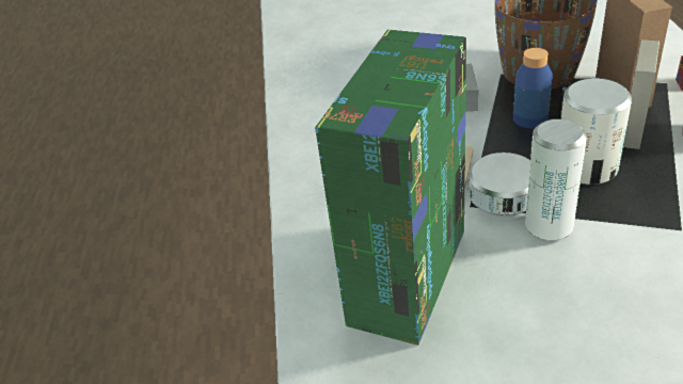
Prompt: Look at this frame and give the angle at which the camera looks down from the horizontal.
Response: 39°

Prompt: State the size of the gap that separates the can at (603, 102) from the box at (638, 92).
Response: 28 millimeters

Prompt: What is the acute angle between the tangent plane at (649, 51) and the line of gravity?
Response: 90°

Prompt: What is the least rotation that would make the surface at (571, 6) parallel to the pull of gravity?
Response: 6°

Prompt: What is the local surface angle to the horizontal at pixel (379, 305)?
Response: 90°

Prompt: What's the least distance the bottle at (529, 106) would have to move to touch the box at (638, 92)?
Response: 99 millimeters

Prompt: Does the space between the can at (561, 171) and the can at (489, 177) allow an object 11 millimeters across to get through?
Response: no

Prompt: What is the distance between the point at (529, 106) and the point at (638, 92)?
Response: 139 millimeters

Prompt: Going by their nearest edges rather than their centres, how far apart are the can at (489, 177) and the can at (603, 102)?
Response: 37 millimeters

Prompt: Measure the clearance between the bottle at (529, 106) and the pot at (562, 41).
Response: 40 millimeters

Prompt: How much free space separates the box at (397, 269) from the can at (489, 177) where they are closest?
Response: 40 millimeters

